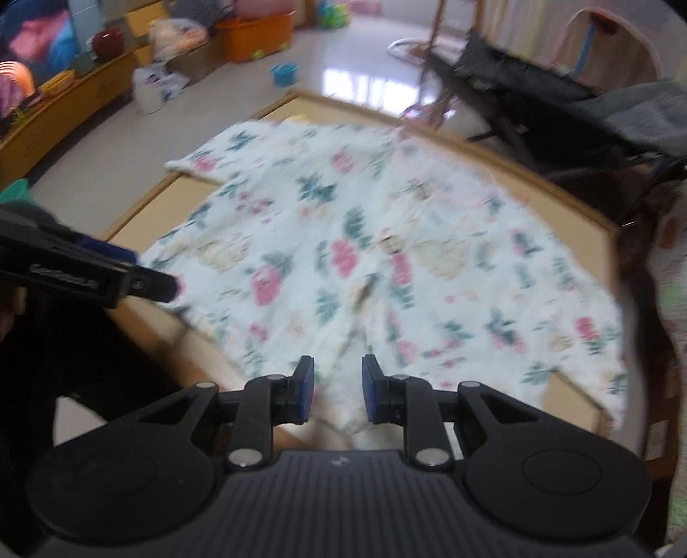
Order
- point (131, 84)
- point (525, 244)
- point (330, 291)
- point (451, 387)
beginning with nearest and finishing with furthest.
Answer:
1. point (451, 387)
2. point (330, 291)
3. point (525, 244)
4. point (131, 84)

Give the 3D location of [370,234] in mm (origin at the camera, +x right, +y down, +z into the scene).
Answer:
(26, -44, 257)

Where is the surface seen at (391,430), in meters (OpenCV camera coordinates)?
(0.032, 0.087, 0.178)

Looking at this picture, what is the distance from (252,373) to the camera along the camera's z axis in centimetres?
19.3

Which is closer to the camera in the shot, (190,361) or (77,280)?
(77,280)

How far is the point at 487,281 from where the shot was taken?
238 mm

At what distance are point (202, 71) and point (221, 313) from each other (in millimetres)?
1977

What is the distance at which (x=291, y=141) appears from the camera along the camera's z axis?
12.96 inches

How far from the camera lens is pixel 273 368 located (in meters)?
0.197

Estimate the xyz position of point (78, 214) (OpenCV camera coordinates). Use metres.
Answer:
(-1.017, -0.287, 0.905)

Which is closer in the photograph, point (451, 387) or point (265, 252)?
point (451, 387)

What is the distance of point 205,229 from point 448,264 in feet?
0.663

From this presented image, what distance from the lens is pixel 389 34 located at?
2148mm

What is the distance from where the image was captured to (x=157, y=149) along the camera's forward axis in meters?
1.099

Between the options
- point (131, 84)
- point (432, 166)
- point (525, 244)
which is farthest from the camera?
point (131, 84)

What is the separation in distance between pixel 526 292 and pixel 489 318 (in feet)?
0.160

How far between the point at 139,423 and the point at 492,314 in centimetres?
23.2

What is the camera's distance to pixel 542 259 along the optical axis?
25.1 cm

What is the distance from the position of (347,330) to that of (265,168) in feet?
0.530

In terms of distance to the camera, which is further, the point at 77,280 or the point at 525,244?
the point at 525,244

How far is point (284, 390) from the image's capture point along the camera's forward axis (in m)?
0.095

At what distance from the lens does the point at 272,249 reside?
9.53 inches

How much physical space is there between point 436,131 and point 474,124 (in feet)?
3.788
